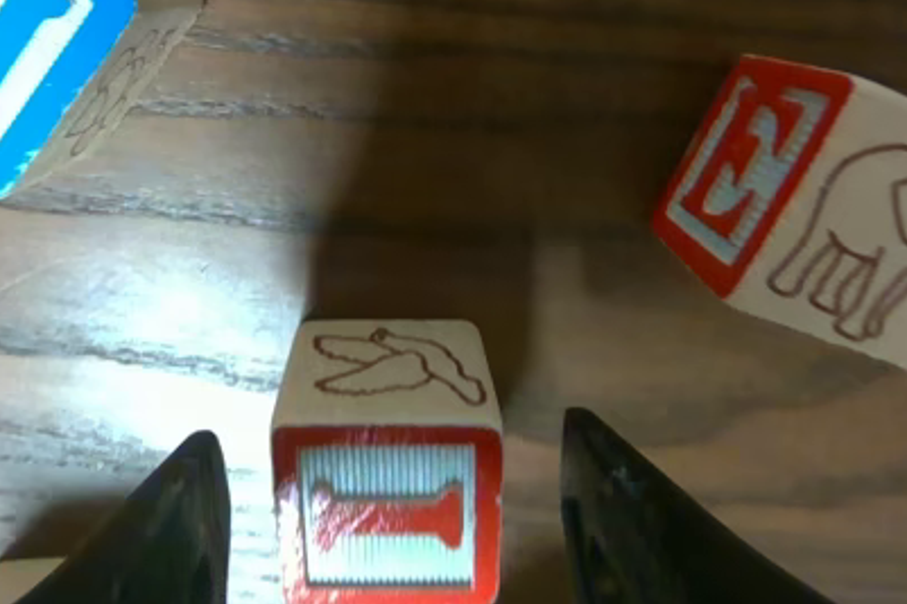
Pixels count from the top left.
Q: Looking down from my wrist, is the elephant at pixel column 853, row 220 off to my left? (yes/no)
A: No.
